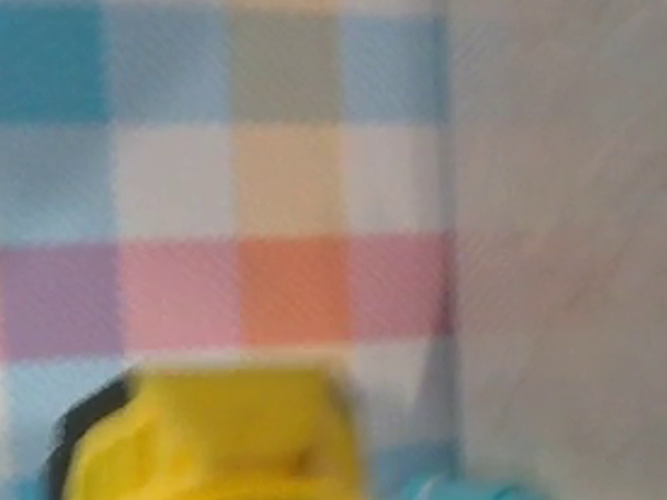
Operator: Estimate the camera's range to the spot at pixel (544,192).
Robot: The spot at pixel (544,192) sits about 55.2 cm away.
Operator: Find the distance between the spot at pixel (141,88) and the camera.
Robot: The camera is 76.5 cm from the spot at pixel (141,88).
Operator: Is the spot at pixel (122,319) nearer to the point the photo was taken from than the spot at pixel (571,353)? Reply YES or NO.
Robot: NO
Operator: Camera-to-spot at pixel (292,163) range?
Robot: 78.1 cm or so.
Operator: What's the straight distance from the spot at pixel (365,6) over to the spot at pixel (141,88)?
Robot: I get 18.7 cm.
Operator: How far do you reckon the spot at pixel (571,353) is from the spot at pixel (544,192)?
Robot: About 9.7 cm, straight-line.
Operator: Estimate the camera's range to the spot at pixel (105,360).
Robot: 75.0 cm, roughly.
